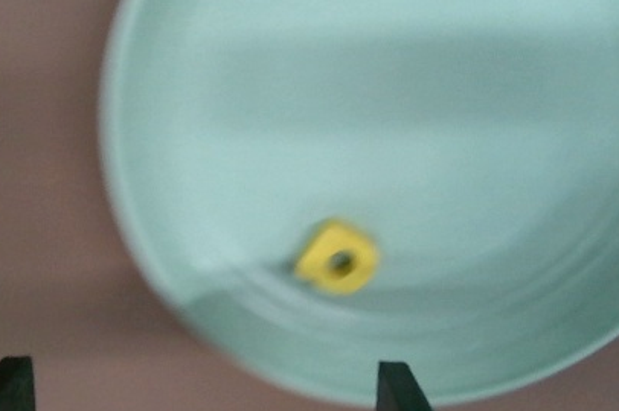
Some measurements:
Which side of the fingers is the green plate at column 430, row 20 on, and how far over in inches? 2.7 inches to the right
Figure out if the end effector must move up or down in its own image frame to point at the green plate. up
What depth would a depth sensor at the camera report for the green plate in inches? 7.3 inches
